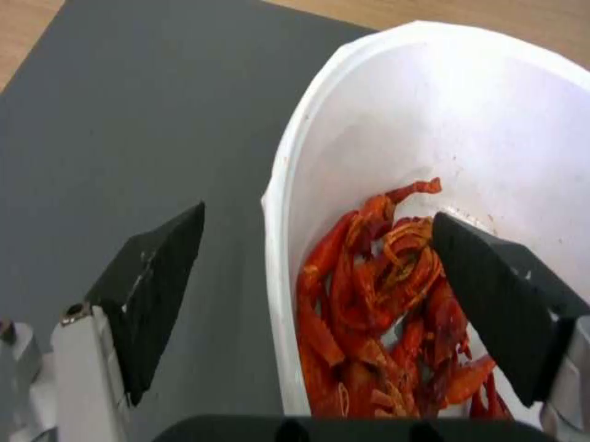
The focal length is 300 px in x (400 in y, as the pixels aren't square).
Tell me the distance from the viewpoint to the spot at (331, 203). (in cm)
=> Looks like 17.3 centimetres.
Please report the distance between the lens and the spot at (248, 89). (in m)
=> Its depth is about 0.256 metres.
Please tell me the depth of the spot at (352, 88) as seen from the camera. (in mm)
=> Maybe 150 millimetres.
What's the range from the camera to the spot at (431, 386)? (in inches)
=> About 5.8 inches from the camera.
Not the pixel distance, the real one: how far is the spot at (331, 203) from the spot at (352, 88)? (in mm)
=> Approximately 49 millimetres.
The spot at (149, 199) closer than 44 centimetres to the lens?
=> Yes.
